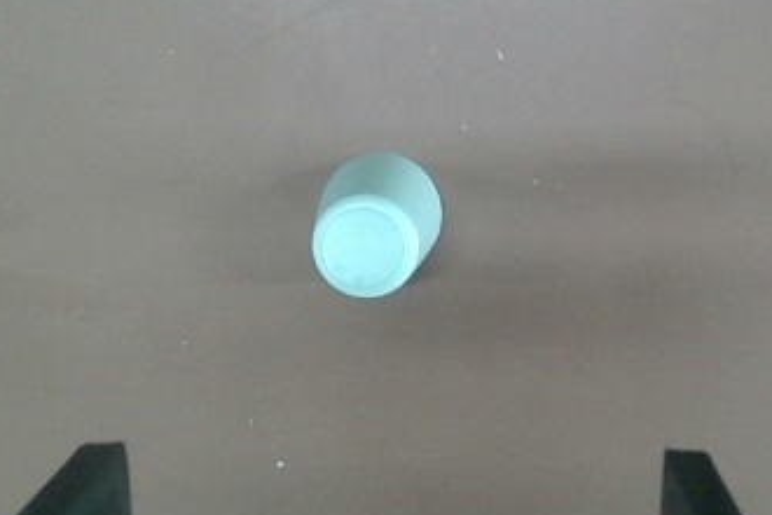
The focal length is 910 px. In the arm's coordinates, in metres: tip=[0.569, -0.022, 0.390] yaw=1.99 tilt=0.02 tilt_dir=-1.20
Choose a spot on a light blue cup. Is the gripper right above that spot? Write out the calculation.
Light blue cup: at (377, 225)
Spot straight below the gripper: (454, 165)
Offset right in the picture ≈ -0.038 m
Offset up in the picture ≈ -0.019 m
Picture right, in the arm's axes = (cos(yaw), sin(yaw)) = (cos(1.99), sin(1.99)) = (-0.407, 0.913)
Picture up, in the arm's axes = (-sin(yaw), cos(yaw)) = (-0.913, -0.407)
Move = offset right × picture right + offset up × picture up = -0.038 × (-0.407, 0.913) + (-0.019) × (-0.913, -0.407) = (0.033, -0.027) m
New position = tip + move = (0.569, -0.022) + (0.033, -0.027) = (0.602, -0.049) m
Length of the move = √(0.033² + (-0.027)²) = 0.043 m
Lined up (within 0.02 m)? 0.043 ≥ 0.02, so no
